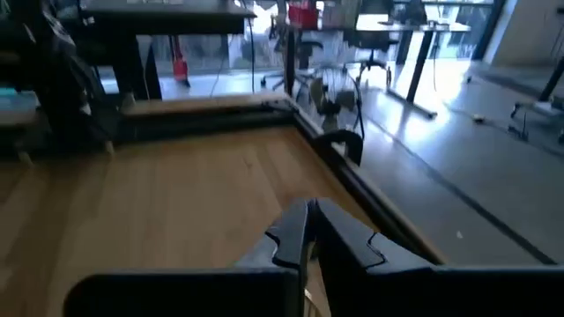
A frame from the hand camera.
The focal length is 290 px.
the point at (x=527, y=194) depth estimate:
1.8 m
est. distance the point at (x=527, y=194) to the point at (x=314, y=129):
1.9 m
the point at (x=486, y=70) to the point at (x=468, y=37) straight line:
0.5 m
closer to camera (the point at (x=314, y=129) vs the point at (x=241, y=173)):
the point at (x=241, y=173)
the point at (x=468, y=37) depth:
4.0 m
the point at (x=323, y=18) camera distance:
2.1 m
